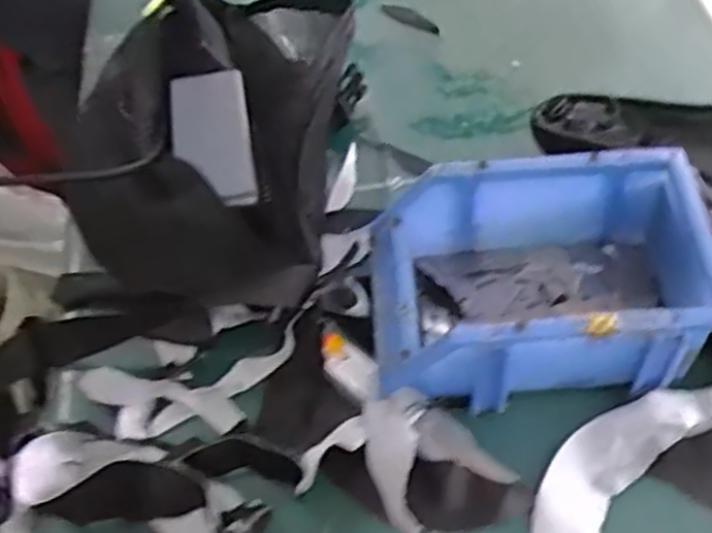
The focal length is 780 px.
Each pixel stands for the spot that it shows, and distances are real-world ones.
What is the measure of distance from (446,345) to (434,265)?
0.12m

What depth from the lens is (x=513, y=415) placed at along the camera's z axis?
42.3 centimetres

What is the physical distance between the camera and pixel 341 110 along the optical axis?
1.873 feet

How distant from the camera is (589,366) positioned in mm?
406

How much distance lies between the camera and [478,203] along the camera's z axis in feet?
1.49

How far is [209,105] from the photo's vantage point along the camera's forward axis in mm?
582

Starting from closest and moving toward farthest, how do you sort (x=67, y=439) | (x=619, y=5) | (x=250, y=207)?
(x=67, y=439) < (x=250, y=207) < (x=619, y=5)

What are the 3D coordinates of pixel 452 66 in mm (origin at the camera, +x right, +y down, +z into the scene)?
(79, -161, 638)

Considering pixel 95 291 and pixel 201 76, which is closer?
pixel 95 291

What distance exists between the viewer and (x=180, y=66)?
56.1cm

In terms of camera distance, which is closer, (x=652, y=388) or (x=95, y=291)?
(x=652, y=388)

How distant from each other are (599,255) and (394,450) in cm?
18.3

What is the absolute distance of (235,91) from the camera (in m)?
0.57

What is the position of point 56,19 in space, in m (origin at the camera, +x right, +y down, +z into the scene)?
(-0.407, -0.336, 1.117)

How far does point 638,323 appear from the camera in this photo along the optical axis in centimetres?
36.4

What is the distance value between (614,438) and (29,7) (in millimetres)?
1001

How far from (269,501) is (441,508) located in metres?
0.09

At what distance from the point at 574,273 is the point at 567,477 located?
132 mm

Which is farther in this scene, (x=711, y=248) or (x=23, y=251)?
(x=23, y=251)

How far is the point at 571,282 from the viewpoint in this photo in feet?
1.52

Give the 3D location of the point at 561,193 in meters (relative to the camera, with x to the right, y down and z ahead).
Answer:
(0.121, -0.043, 0.452)

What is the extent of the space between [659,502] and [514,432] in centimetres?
8.3

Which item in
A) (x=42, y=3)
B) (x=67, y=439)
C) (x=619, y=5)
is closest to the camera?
(x=67, y=439)
